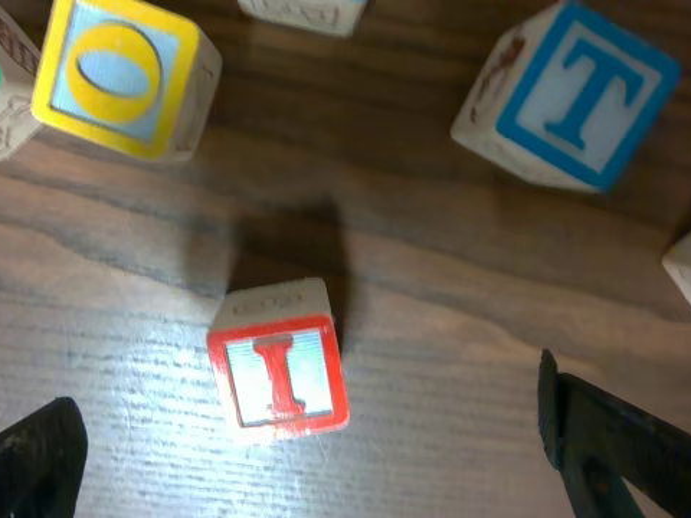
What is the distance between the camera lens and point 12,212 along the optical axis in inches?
4.83

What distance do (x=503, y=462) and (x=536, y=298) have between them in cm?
5.6

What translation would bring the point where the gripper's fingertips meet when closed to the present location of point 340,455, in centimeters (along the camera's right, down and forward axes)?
(0.7, 2.9, 5.7)

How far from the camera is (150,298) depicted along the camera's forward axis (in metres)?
0.133

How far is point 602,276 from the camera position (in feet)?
0.484

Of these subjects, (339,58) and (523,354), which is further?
(523,354)

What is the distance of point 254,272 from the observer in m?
0.135

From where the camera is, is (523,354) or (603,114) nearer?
(603,114)

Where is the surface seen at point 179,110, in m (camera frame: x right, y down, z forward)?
(-0.035, -0.031, 0.095)

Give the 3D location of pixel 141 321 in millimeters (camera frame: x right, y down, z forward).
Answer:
(-61, 19, 134)

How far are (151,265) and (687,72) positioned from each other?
0.521ft

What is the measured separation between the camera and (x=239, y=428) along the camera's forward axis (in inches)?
4.36

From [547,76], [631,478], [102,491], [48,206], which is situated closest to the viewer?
[631,478]

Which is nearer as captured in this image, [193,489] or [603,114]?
[603,114]

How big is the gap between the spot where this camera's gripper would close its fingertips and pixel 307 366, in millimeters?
18

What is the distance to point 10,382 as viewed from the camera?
0.134 metres

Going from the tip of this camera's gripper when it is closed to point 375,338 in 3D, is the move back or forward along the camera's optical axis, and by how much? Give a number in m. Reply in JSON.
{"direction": "forward", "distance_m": 0.049}

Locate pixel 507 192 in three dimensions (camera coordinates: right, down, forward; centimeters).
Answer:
(4.6, -1.9, 13.8)

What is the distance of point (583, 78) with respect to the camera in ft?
0.338

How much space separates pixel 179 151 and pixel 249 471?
104 mm

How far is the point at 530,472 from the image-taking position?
16.0 centimetres

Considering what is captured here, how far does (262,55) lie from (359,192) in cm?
4.5

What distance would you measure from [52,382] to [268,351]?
0.079 metres

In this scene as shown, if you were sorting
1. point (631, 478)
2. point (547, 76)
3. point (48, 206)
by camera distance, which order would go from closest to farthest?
point (631, 478) < point (547, 76) < point (48, 206)

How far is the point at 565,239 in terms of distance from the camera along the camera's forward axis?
0.470 feet

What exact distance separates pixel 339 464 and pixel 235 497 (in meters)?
0.036

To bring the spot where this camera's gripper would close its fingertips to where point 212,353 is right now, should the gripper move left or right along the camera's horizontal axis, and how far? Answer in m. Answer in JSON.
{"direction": "left", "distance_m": 0.022}
